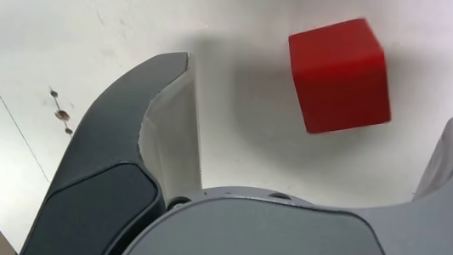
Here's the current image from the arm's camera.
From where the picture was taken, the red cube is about 15.2cm away.
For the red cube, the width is 4.0cm.
